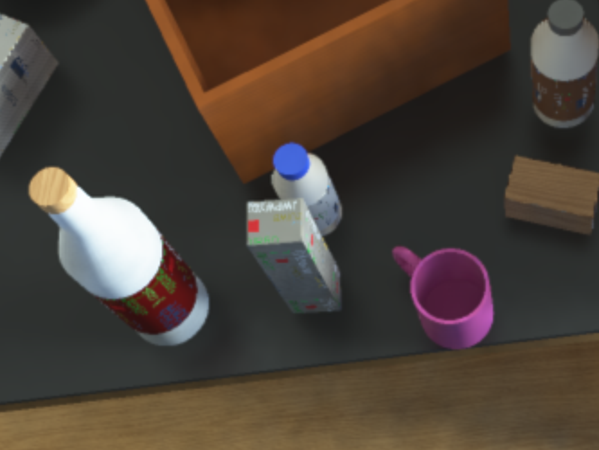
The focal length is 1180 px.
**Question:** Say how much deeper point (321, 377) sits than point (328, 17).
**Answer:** 68.2 cm

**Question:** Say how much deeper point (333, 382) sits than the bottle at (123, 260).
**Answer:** 94.7 cm

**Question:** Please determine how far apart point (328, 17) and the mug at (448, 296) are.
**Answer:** 33.0 cm

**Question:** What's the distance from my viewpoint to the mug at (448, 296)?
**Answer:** 108.9 cm

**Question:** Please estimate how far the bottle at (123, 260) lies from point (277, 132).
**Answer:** 23.4 cm

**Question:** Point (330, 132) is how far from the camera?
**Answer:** 115.8 cm

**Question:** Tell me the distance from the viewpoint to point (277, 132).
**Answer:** 111.4 cm

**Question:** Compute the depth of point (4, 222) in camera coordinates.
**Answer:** 121.0 cm

